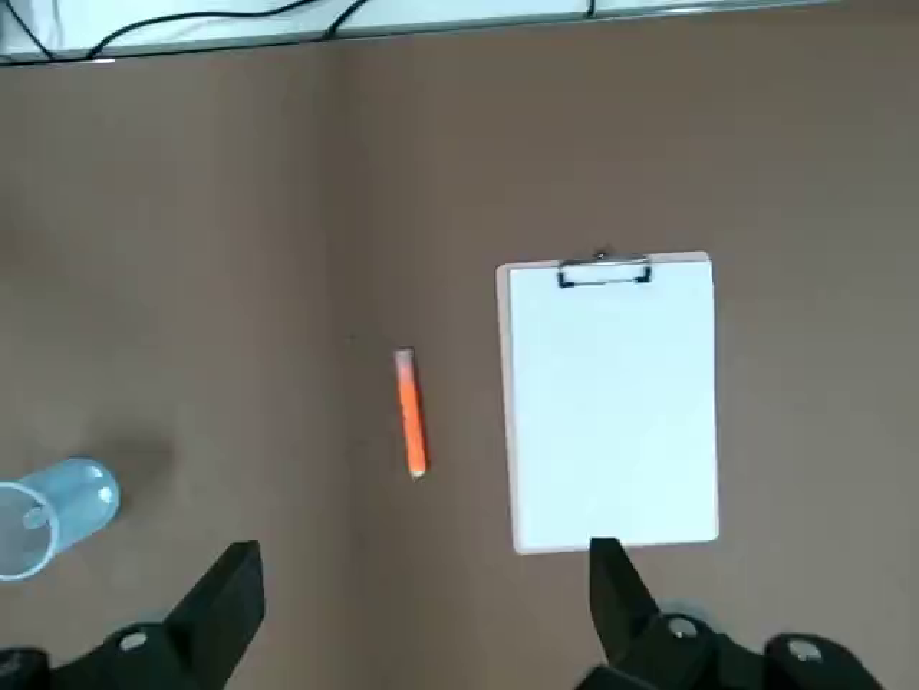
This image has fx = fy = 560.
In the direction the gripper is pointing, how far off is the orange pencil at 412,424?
The approach depth from the fingertips to the orange pencil at 412,424 is about 16.7 in.
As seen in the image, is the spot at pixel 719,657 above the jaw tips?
No.
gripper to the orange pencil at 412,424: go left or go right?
In this image, the orange pencil at 412,424 sits on the gripper's left.
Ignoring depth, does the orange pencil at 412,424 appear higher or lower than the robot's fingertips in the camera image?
The orange pencil at 412,424 is higher in the camera image.
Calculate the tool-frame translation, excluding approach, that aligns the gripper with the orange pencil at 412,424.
In the gripper frame, pointing the fingers straight at the orange pencil at 412,424 calls for a shift of 1.7 in left and 3.0 in down.
